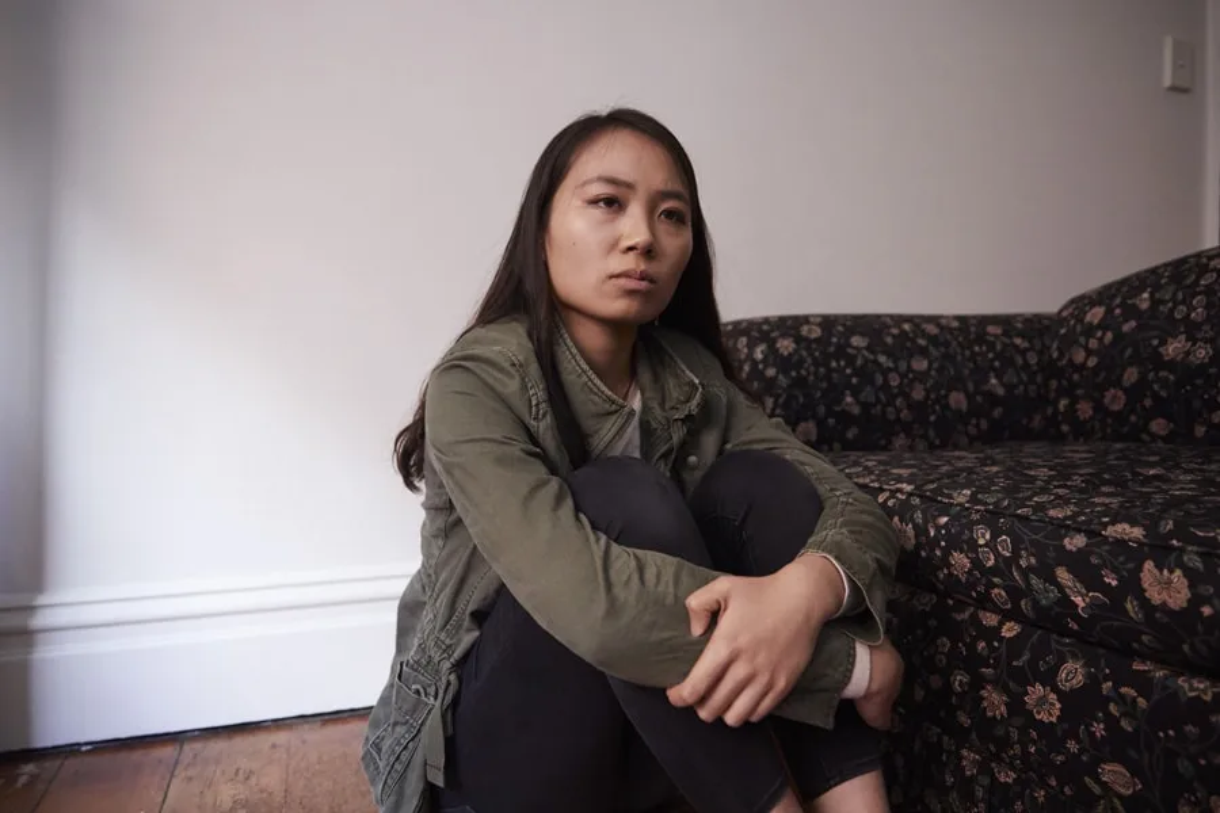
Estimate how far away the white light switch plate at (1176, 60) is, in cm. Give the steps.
Edge pixels: (1178, 37), (1176, 91)
Physical size ≈ 12.4 cm
Size in the image = √((1178 − 1176)² + (91 − 37)²) = 54 px
Focal length ≈ 850 px
Depth = focal length × physical size / size in the image = 850 × 12.4 / 54 = 195.2 cm
